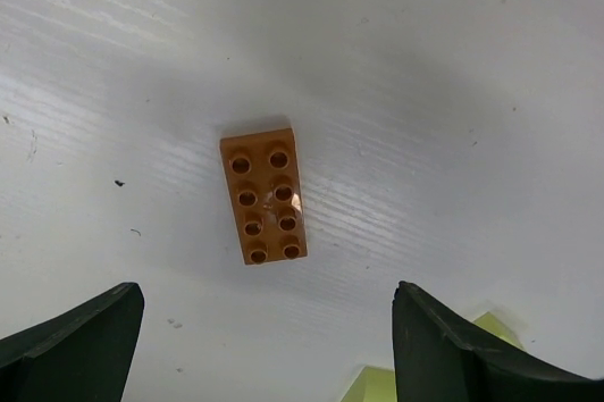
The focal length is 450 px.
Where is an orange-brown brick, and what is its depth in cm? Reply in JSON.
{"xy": [259, 161], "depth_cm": 18.8}
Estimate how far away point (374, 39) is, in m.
0.172
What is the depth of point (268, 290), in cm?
24.2
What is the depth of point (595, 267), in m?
0.246
